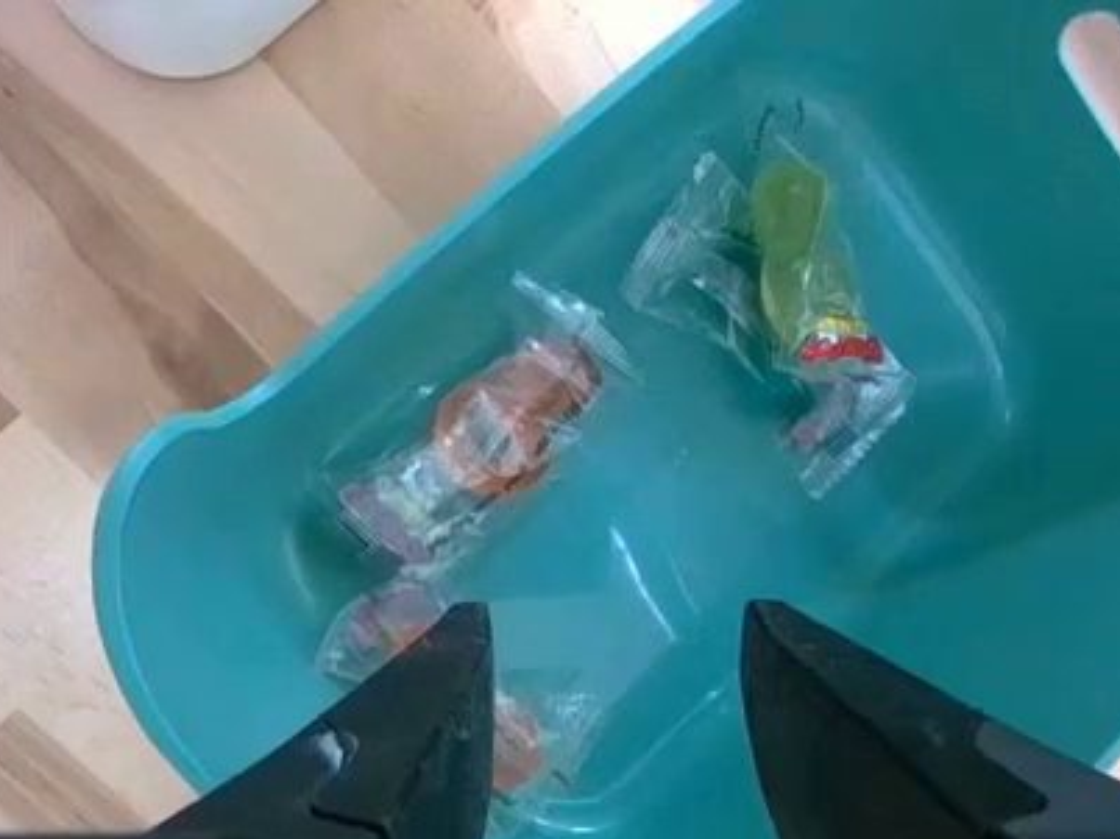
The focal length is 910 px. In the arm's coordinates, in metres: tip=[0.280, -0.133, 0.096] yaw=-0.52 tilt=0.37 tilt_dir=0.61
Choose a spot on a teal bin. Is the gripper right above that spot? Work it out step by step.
Teal bin: pixel (1107, 475)
Spot straight below the gripper: (527, 565)
Gap right in the picture ~ 0.129 m
Gap up in the picture ~ 0.022 m
Picture right, in the arm's axes = (cos(yaw), sin(yaw)) = (cos(-0.52), sin(-0.52)) = (0.868, -0.497)
Picture up, in the arm's axes = (-sin(yaw), cos(yaw)) = (0.497, 0.868)
Move = gap right * picture right + gap up * picture up = 0.129 * (0.868, -0.497) + 0.022 * (0.497, 0.868) = (0.123, -0.045) m
Goal = tip + move = (0.280, -0.133) + (0.123, -0.045) = (0.403, -0.178) m
Length of the move = sqrt(0.123**2 + (-0.045)**2) = 0.131 m
Lined up (within 0.02 m)? 0.131 >= 0.02, so no
